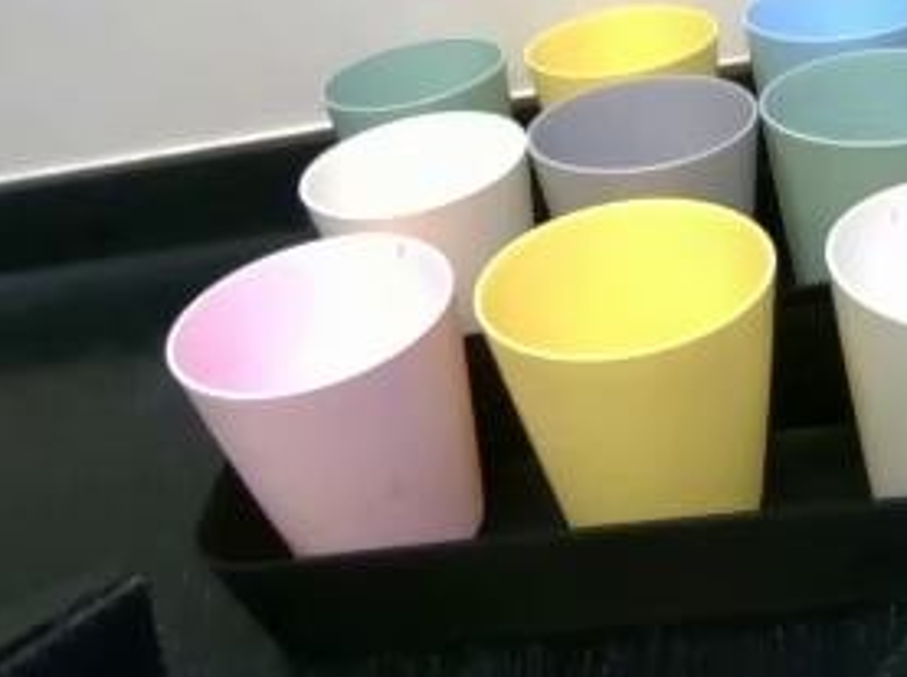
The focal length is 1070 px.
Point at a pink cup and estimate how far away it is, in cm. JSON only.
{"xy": [312, 351], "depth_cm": 31.8}
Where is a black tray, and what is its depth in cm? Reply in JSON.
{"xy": [830, 551], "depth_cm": 27.2}
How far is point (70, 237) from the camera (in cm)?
53.2
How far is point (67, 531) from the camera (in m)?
0.365
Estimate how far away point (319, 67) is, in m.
0.498
